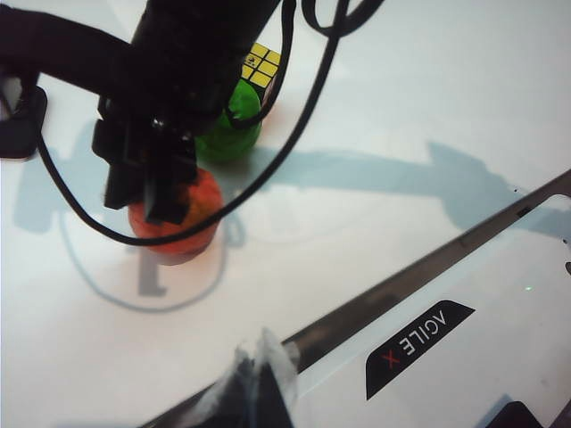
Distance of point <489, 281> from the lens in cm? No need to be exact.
43
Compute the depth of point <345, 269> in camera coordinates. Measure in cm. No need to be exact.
38
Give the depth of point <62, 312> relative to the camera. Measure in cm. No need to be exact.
30
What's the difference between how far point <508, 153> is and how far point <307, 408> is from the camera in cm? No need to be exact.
22
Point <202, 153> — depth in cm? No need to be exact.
37
